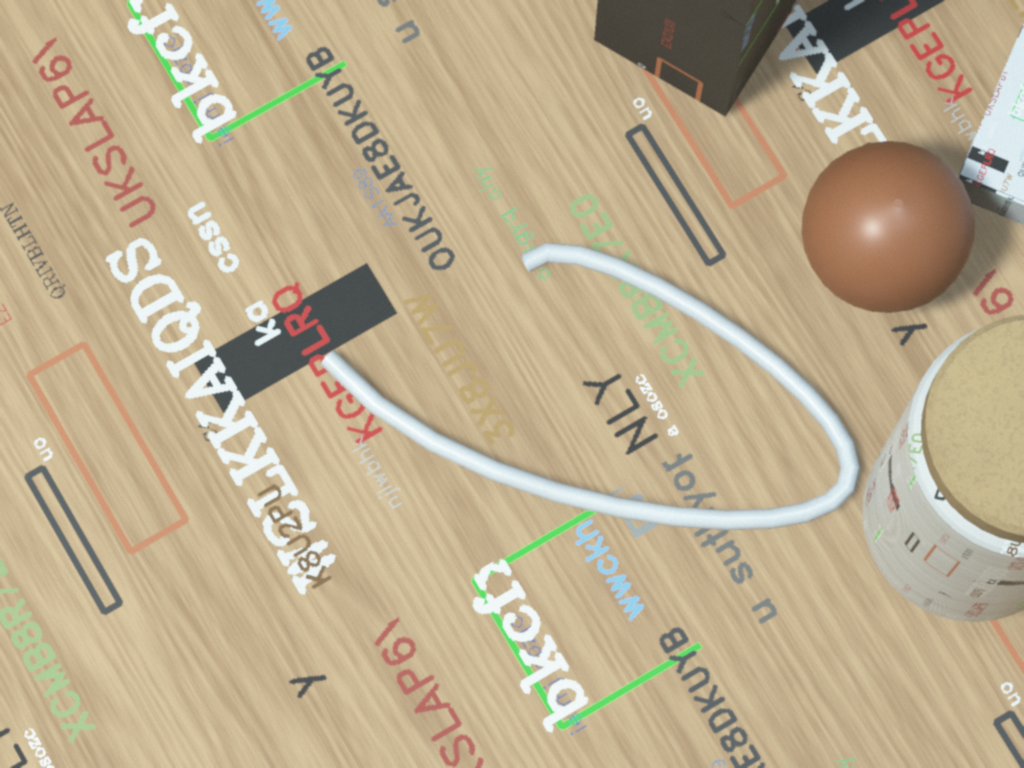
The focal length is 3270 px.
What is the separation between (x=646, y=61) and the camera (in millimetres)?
1110

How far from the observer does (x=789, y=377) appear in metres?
1.089

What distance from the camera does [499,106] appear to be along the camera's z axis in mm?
1117

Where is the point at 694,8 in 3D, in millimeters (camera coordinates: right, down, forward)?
(58, -119, 1036)

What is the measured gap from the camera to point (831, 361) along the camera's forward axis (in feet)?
3.600

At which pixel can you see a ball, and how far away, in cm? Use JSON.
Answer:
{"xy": [888, 227], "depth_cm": 105.0}

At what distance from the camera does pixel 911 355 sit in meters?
1.098

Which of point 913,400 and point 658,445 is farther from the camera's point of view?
point 658,445

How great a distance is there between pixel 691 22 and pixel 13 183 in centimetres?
24.0

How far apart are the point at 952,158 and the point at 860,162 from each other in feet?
0.210

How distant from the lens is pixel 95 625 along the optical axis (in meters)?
1.076

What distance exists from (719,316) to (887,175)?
0.079 m

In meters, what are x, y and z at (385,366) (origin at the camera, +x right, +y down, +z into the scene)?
(-0.042, -0.006, 1.096)

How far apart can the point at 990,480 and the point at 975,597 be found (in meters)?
0.098

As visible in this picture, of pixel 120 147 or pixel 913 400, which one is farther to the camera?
pixel 120 147

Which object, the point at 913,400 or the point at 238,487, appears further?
the point at 238,487

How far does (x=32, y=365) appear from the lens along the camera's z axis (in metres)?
1.096

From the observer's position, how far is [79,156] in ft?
3.648
